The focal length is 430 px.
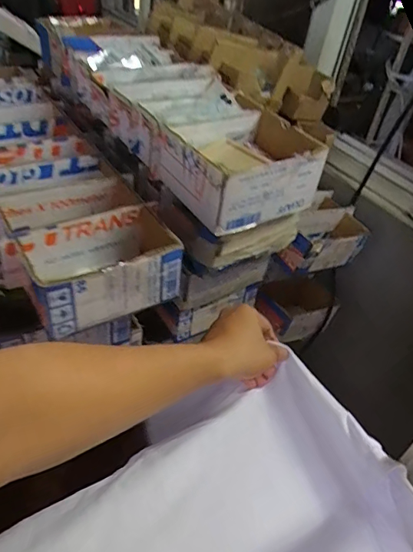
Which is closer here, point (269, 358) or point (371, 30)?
point (269, 358)

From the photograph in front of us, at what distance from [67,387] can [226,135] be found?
0.395m

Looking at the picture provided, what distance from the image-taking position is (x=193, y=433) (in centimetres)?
48.1

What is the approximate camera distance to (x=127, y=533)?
16.02 inches

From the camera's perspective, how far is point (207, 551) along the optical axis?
40.2cm

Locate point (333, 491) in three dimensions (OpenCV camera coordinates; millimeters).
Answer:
(126, 213, 428)

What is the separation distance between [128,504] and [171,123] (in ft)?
1.442

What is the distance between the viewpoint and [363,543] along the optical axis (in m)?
0.403

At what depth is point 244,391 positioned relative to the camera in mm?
530

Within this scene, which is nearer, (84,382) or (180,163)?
(84,382)

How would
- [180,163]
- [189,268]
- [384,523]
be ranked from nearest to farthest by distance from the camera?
1. [384,523]
2. [180,163]
3. [189,268]

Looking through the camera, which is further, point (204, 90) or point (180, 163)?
point (204, 90)

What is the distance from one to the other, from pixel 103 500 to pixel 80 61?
60.0cm

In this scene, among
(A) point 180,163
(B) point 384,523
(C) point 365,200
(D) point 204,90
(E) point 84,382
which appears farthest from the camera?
(C) point 365,200

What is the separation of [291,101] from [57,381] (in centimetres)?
62.1

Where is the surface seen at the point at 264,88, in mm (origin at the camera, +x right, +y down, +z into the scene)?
(92, -299, 688)

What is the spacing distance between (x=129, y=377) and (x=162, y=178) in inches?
11.17

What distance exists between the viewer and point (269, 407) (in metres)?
0.483

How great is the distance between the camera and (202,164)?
454mm

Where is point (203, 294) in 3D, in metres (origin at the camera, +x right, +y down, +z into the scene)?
(-0.004, 0.027, 0.617)

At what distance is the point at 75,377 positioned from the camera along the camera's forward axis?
31.4 centimetres

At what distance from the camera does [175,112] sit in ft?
1.846

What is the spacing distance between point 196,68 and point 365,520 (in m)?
0.608
